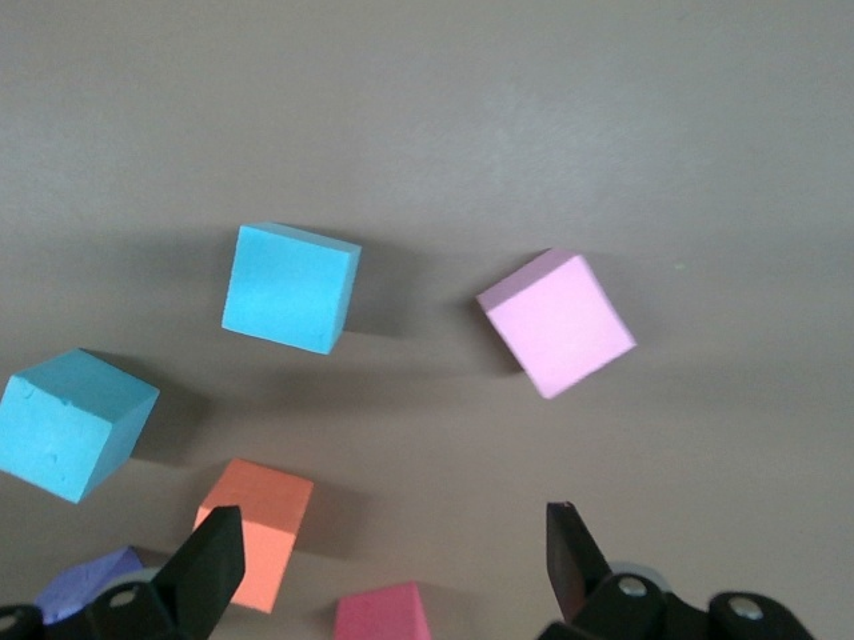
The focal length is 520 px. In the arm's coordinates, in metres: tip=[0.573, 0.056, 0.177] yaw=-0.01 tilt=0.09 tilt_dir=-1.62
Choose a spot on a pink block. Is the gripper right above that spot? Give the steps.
Pink block: at (557, 323)
Going straight down, the gripper lands at: (412, 354)
Offset right in the image ≈ 0.082 m
Offset up in the image ≈ 0.033 m
Image right, in the arm's axes = (cos(yaw), sin(yaw)) = (cos(-0.01), sin(-0.01)) = (1.000, -0.010)
Image up, in the arm's axes = (-sin(yaw), cos(yaw)) = (0.010, 1.000)
Move = offset right · image right + offset up · image up = 0.082 · (1.000, -0.010) + 0.033 · (0.010, 1.000) = (0.082, 0.032) m
New position = tip + move = (0.573, 0.056) + (0.082, 0.032) = (0.655, 0.088) m
Distance to move = √(0.082² + 0.032²) = 0.088 m
Lined up (within 0.02 m)? 0.088 ≥ 0.02, so no
